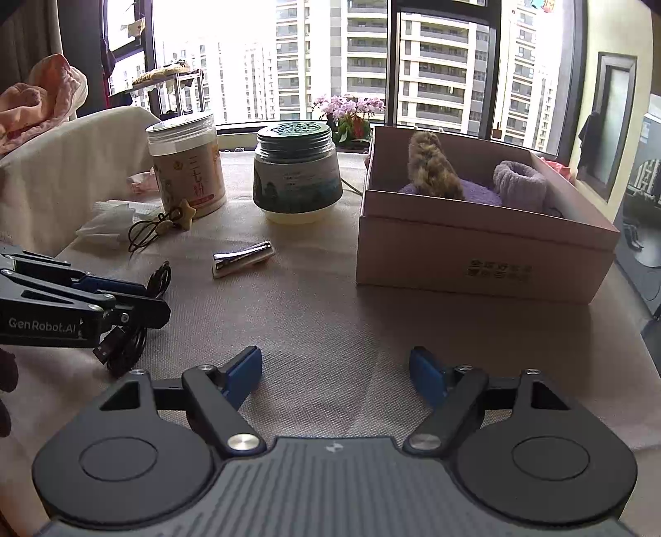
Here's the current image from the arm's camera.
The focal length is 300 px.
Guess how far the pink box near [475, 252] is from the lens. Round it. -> 18 cm
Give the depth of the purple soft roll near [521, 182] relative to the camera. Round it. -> 25 cm
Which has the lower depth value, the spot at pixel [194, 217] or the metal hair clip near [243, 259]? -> the metal hair clip near [243, 259]
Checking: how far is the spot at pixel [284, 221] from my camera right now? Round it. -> 27 cm
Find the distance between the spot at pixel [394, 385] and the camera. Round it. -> 15 cm
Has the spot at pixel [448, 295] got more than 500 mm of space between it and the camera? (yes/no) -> no
